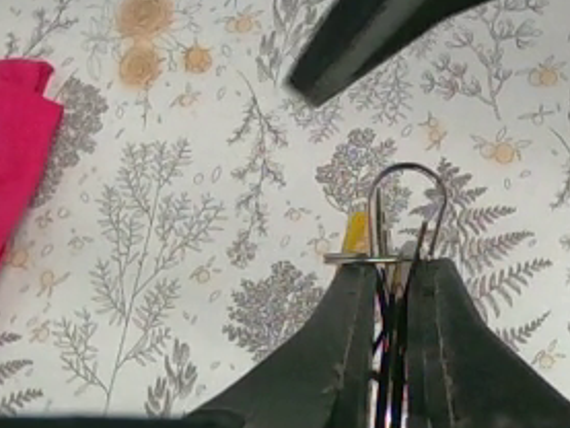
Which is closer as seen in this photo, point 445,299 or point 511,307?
point 445,299

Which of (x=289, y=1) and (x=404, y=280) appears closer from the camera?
(x=404, y=280)

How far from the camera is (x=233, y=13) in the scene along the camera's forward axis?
54.2 cm

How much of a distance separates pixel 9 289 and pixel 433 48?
298 millimetres

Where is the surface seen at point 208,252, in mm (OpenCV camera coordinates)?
(-44, 22, 491)

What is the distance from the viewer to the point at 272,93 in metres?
0.516

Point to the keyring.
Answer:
(406,208)

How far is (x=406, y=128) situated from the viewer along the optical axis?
48.7cm

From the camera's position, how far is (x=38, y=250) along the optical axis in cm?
51.8

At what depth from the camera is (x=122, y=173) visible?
20.51 inches

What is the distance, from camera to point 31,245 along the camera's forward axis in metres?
0.519

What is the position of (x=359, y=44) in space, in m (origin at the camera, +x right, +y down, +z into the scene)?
(0.012, -0.028, 0.130)

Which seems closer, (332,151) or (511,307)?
(511,307)

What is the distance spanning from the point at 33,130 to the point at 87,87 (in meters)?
0.046

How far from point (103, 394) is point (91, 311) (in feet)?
0.161

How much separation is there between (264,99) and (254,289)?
122mm

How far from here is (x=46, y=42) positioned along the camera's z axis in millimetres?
566

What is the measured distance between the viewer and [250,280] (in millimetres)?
480
